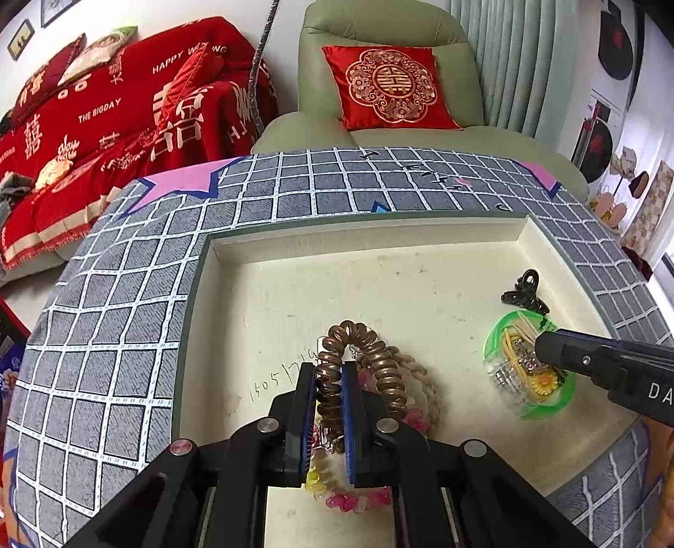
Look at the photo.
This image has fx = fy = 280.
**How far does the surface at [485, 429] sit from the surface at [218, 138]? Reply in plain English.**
Straight line: 79.6 centimetres.

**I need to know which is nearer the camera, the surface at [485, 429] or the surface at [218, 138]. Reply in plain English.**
The surface at [485, 429] is closer.

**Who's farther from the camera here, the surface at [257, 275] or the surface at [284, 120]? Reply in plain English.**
The surface at [284, 120], I'd say.

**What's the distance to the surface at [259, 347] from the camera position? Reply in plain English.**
Its depth is about 16.5 centimetres.

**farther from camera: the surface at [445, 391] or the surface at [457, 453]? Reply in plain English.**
That's the surface at [445, 391].

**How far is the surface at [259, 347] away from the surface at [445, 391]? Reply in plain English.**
roughly 11.5 centimetres

